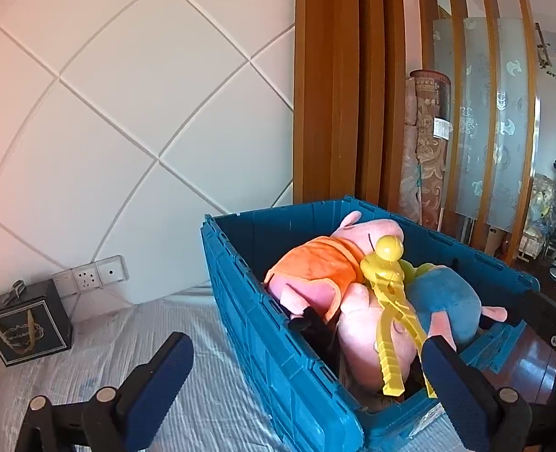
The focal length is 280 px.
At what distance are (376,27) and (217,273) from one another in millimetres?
977

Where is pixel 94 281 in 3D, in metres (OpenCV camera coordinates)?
(-0.552, 0.147, 0.692)

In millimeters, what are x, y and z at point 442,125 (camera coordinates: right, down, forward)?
(733, -482, 1058)

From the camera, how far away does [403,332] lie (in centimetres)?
22.9

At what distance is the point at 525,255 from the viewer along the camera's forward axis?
2.37 metres

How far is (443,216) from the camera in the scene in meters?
1.31

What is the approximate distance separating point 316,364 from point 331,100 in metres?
0.83

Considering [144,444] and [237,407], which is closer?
[144,444]

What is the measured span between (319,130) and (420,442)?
863 millimetres

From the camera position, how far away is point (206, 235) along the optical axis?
1.850 ft

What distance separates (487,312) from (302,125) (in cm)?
71.8

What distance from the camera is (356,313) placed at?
0.25 metres

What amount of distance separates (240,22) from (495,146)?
4.035 ft

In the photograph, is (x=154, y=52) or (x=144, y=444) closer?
(x=144, y=444)

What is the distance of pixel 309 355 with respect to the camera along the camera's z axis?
0.704 feet

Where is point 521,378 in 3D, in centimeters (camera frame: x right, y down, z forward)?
(150.5, 91.1, 104.0)

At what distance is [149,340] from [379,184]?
3.042 feet

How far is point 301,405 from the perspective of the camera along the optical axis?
19.8 cm

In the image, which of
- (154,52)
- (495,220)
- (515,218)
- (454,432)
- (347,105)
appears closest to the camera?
(454,432)

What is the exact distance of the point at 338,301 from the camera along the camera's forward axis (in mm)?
258

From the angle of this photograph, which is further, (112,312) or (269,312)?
(112,312)

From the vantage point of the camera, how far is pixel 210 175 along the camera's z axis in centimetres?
82.3

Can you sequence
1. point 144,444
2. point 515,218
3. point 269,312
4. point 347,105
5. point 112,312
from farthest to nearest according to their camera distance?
point 515,218
point 347,105
point 112,312
point 269,312
point 144,444
